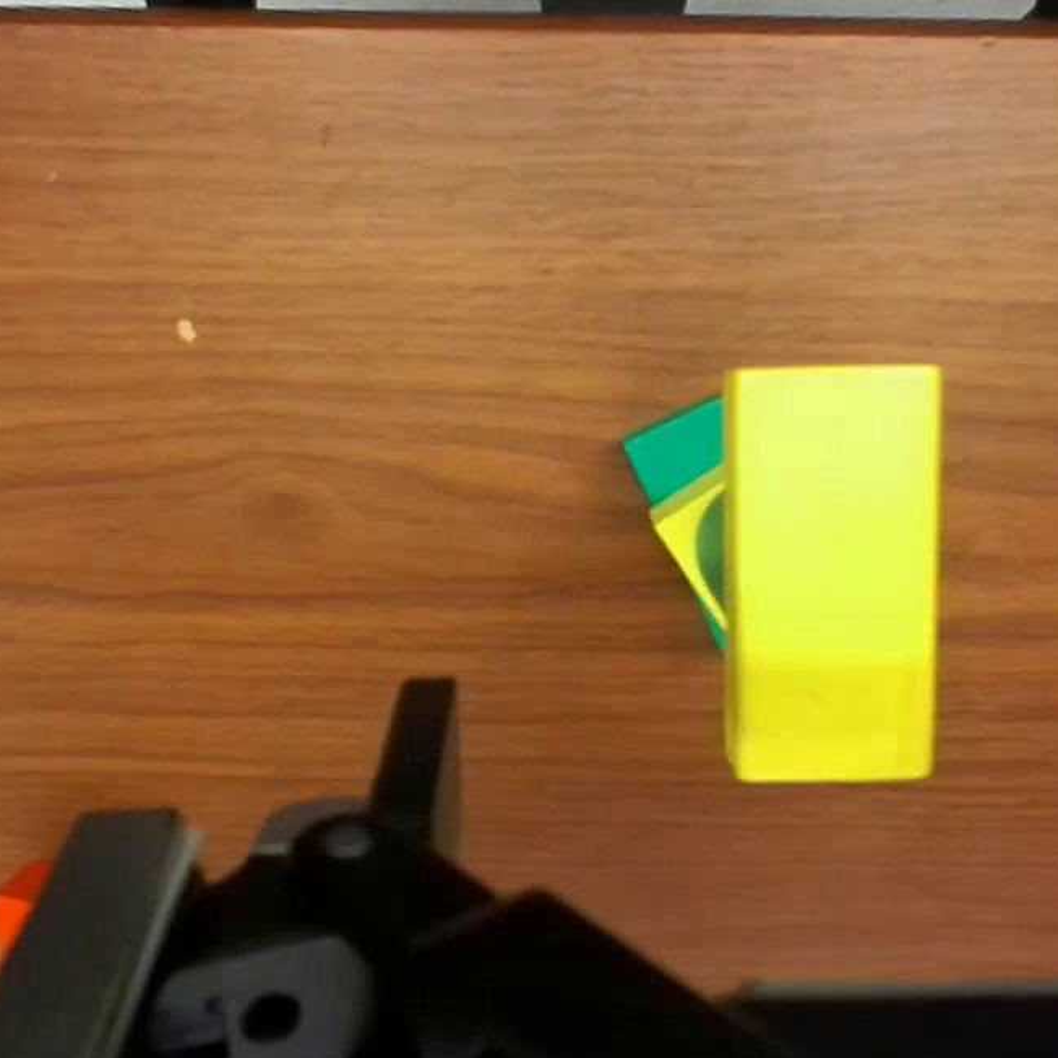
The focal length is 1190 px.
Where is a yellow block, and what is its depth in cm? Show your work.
Pixel: (834, 570)
Endpoints: (832, 369), (832, 779)
Span in the image = 779 - 369 = 410 px
Real span: about 6.2 cm
Distance from the camera = focal length * real span / span in the image = 1190 * 6.2 / 410 = 18.0 cm
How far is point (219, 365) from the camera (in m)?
0.29
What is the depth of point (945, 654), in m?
0.30
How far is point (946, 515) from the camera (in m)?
0.30
